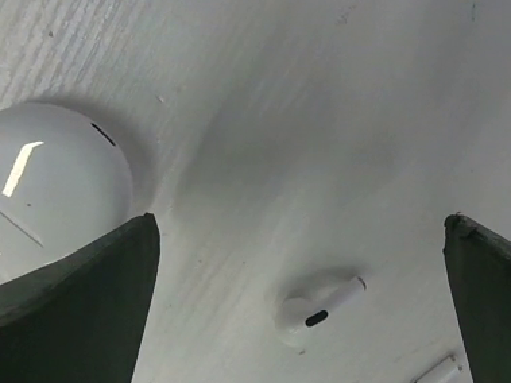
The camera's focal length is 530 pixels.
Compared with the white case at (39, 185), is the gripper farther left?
nope
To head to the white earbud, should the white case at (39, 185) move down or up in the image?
down
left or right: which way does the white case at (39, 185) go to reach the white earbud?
right
